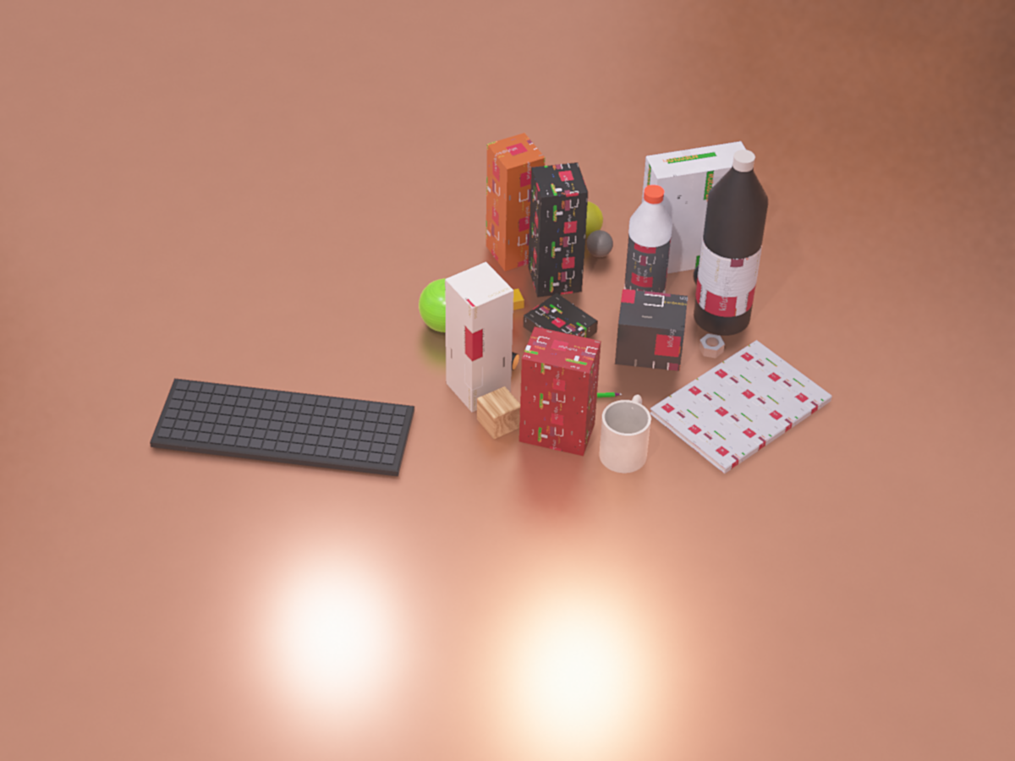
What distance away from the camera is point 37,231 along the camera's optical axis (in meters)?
2.892

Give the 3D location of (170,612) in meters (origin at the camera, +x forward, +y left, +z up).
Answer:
(2.363, 0.441, -0.304)

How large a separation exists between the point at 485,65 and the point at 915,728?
1.500m

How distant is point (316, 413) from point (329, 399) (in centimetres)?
3.4

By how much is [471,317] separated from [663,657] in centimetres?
53.7

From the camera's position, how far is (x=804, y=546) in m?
2.460

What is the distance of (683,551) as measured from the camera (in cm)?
245.0

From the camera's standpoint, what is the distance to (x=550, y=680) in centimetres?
229.8

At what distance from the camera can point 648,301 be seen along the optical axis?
267.5cm

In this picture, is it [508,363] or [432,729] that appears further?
[508,363]

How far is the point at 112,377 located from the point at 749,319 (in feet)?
3.162

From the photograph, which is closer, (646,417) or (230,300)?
(646,417)

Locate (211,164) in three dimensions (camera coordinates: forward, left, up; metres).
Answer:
(3.019, 0.495, 0.362)

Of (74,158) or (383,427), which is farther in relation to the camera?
(74,158)

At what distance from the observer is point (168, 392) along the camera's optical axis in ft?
8.619

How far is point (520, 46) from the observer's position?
3.274 metres

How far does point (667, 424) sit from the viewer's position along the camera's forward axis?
2610 mm
